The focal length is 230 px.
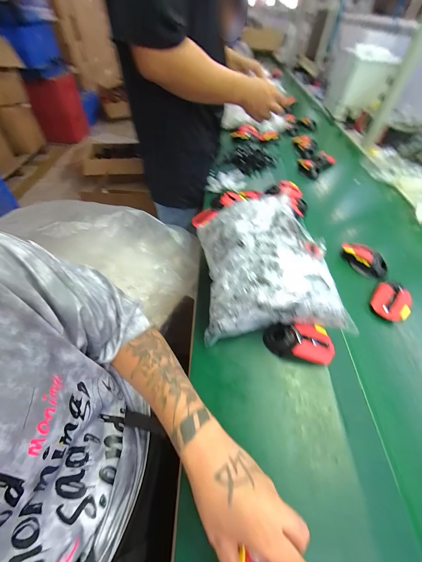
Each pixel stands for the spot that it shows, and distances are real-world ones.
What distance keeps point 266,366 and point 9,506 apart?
0.36 m

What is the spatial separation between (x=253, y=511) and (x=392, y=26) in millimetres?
1807

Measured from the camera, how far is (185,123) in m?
0.74

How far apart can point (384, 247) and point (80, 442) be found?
1235 mm

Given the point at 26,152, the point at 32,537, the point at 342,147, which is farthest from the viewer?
the point at 26,152

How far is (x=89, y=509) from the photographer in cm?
27.4

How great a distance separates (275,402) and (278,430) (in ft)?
0.13

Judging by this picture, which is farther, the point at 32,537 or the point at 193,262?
the point at 193,262

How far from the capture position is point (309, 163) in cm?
85.3

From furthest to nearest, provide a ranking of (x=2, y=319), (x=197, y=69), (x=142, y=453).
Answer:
(x=197, y=69), (x=142, y=453), (x=2, y=319)

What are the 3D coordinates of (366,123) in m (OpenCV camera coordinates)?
(0.719, -0.731, 1.065)

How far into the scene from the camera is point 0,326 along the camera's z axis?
0.625 feet

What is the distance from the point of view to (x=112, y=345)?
34.3 cm

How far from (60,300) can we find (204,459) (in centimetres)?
23.5

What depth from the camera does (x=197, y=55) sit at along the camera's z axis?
48.3cm

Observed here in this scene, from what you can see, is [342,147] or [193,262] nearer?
[193,262]

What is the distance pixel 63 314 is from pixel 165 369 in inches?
6.07

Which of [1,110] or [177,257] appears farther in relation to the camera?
[1,110]

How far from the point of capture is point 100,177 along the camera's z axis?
1925 millimetres

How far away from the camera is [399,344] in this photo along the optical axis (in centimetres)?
45.3

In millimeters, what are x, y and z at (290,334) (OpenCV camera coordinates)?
(145, 97, 417)

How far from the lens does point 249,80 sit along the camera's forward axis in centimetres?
54.7

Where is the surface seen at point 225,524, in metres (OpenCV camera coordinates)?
(0.015, 0.247, 0.233)
